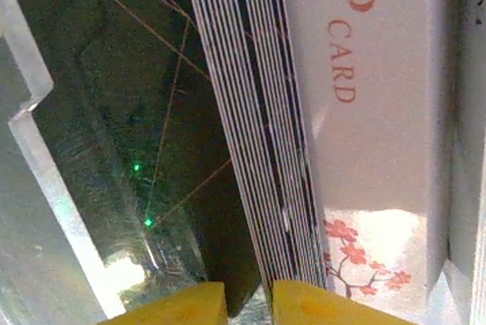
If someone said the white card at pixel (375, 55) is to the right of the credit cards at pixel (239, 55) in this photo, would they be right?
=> yes
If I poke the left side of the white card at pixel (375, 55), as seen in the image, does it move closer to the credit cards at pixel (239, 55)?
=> no
